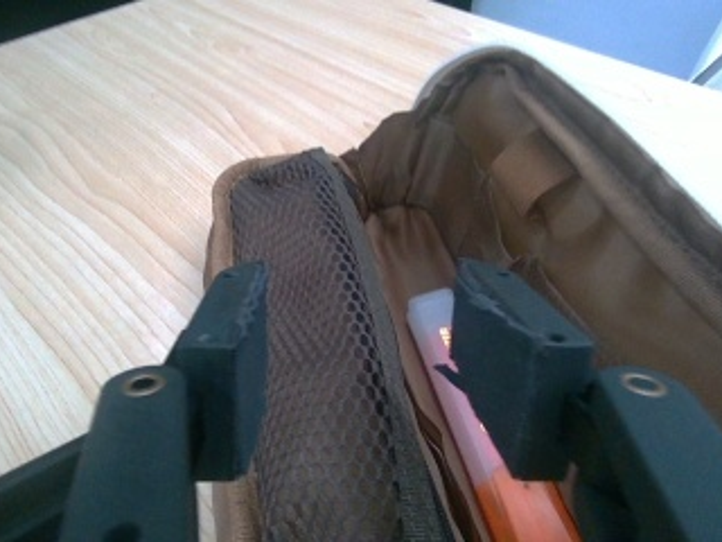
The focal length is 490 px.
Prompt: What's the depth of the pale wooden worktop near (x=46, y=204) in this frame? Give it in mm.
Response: 271 mm.

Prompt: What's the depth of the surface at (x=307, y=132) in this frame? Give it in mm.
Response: 328 mm.

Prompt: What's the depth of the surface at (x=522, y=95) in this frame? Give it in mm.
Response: 199 mm.

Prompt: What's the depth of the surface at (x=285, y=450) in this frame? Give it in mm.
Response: 138 mm.

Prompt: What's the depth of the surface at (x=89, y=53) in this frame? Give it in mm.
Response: 402 mm.

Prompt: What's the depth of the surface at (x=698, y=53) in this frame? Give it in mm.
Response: 1488 mm.

